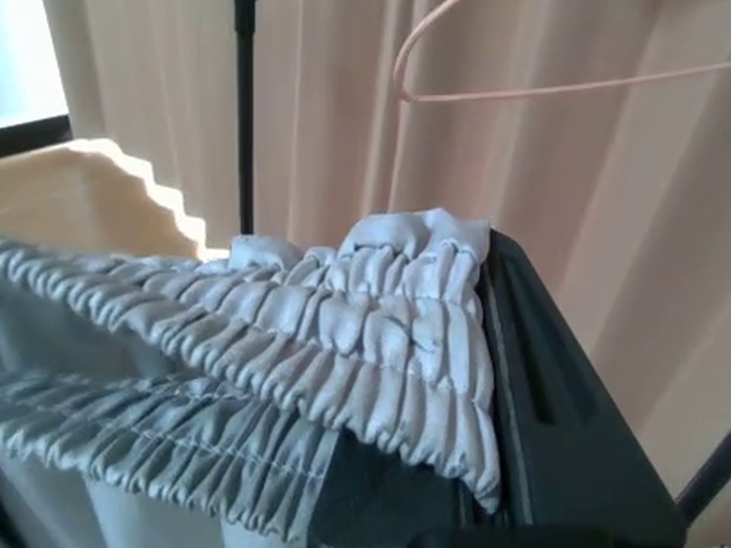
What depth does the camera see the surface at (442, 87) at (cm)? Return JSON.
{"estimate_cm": 72.5}
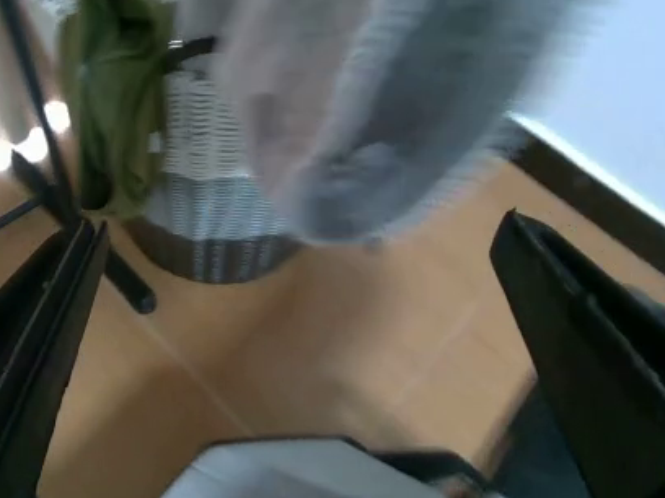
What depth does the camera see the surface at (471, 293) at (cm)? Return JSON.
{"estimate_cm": 103.8}
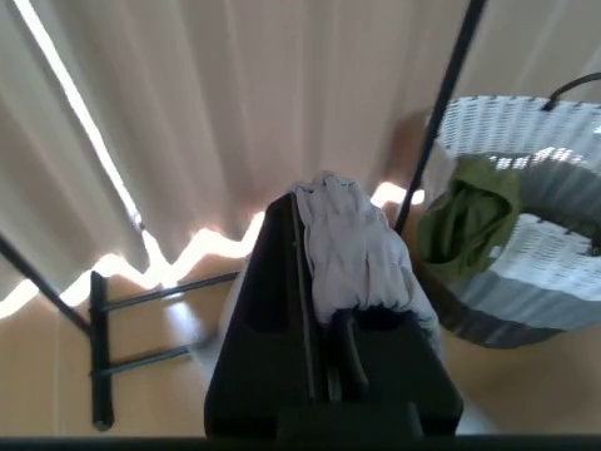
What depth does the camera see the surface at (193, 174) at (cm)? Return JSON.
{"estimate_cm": 89.3}
